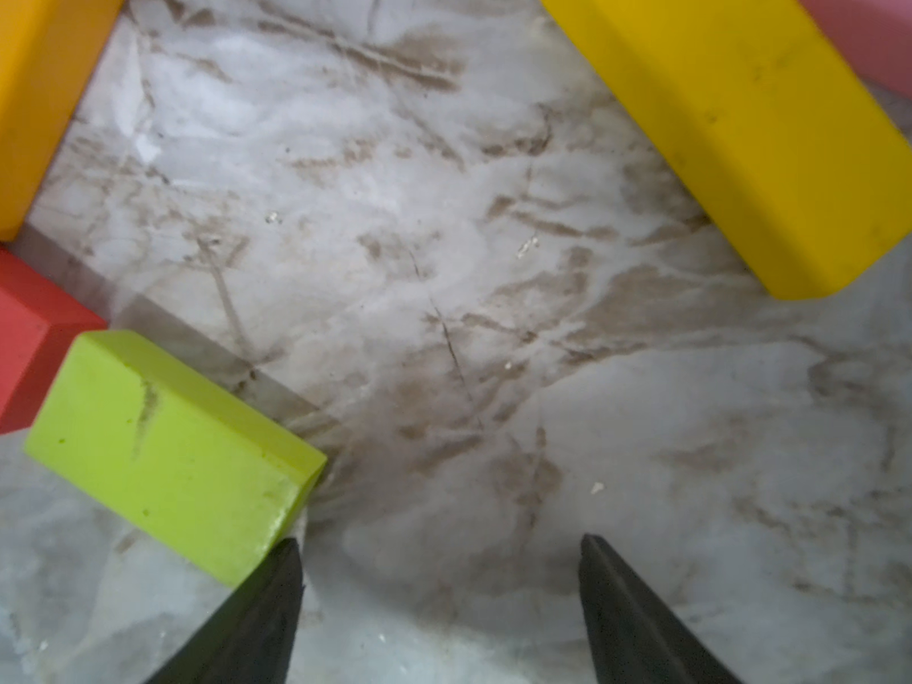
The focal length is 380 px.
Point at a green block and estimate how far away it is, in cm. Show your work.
Pixel: (140, 431)
Edge pixels: (56, 376), (287, 528)
Apparent size = sqrt((287 - 56)^2 + (528 - 376)^2) = 277 px
True size ≈ 5.8 cm
Distance = focal length * true size / apparent size = 380 * 5.8 / 277 = 8.0 cm
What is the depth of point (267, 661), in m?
0.079
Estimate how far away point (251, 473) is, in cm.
8.1
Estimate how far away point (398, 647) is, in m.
0.101
